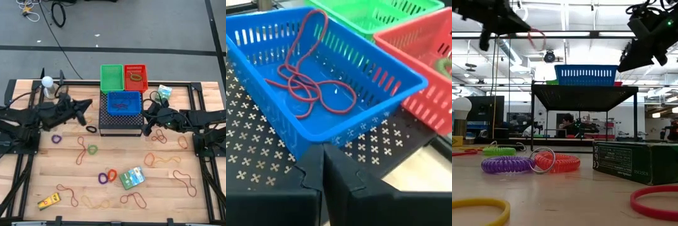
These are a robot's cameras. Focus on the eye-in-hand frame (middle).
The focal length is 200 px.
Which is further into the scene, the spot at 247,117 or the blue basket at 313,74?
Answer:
The blue basket at 313,74.
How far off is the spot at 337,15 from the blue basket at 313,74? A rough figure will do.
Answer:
They're about 7 cm apart.
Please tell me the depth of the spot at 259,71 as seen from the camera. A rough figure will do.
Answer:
21 cm or so.
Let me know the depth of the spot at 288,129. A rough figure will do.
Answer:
The depth is 13 cm.
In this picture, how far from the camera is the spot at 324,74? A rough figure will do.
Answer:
About 23 cm from the camera.
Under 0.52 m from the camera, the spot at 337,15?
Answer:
yep
